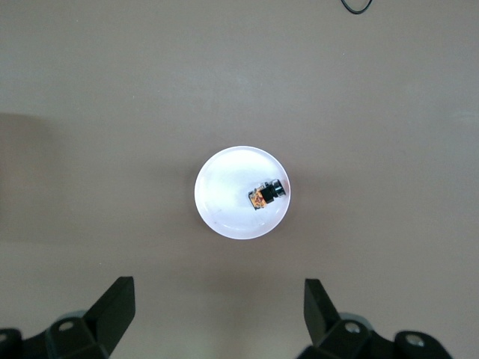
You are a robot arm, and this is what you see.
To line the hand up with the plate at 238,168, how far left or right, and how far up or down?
To center the plate at 238,168 on the tool axis, the gripper moves 0.9 cm right and 3.6 cm up.
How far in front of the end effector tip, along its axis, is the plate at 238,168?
Along where the gripper points, the separation between its tips and the plate at 238,168 is 40.8 cm.
